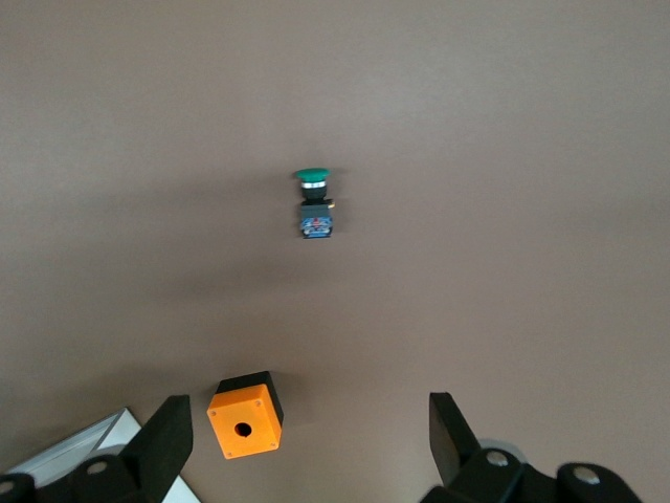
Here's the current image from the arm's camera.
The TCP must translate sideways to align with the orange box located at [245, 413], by 10.1 centimeters to the left.
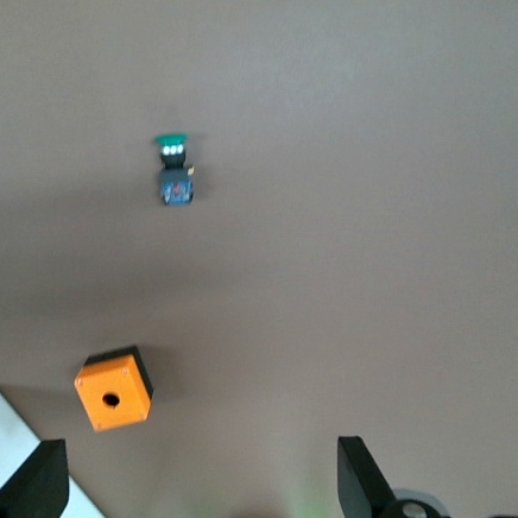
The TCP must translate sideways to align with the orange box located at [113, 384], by 13.5 centimeters to the left.
